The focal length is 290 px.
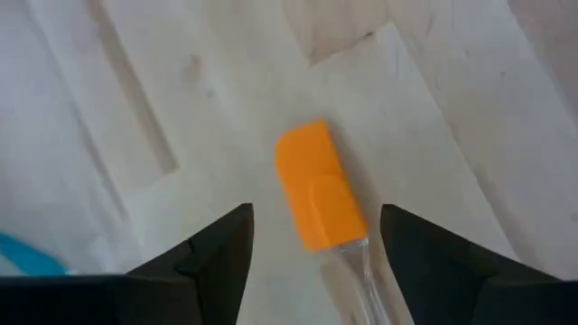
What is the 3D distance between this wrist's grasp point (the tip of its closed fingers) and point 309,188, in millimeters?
34

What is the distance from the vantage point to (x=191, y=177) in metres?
0.16

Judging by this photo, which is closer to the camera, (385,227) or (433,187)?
(385,227)

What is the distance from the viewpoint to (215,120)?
0.16m

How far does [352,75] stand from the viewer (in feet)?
0.47

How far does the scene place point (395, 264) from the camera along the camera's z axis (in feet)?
0.31

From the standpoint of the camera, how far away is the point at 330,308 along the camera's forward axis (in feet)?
0.49

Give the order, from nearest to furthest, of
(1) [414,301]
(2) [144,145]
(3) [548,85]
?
(1) [414,301], (3) [548,85], (2) [144,145]

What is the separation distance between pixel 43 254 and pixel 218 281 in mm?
178

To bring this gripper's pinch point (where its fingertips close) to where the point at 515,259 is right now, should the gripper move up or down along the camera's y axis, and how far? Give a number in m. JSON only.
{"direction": "down", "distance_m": 0.025}

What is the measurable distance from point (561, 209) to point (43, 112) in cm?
28.1

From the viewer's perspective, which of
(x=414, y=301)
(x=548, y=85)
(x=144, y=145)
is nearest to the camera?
(x=414, y=301)

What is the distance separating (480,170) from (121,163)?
0.19 metres

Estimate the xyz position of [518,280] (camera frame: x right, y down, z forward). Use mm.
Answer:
(44, 23, 57)

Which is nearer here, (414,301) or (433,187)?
(414,301)

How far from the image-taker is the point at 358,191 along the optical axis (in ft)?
0.48

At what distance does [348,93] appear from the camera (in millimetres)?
144

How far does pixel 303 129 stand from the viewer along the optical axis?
14.5 cm

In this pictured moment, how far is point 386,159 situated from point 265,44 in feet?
0.28

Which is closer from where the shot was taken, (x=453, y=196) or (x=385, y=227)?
(x=385, y=227)

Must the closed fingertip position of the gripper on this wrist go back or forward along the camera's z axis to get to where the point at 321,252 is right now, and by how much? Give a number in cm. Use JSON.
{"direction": "forward", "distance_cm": 4.0}

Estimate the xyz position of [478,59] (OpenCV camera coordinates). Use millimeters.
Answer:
(86, -49, 134)

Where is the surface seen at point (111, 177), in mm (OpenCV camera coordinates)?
(-105, 7, 170)

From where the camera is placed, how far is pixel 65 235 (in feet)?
0.58

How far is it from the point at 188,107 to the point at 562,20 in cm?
18.1

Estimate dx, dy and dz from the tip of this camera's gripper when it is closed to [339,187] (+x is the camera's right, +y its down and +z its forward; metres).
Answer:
(0.013, -0.008, 0.030)

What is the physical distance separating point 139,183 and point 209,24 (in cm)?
9.6
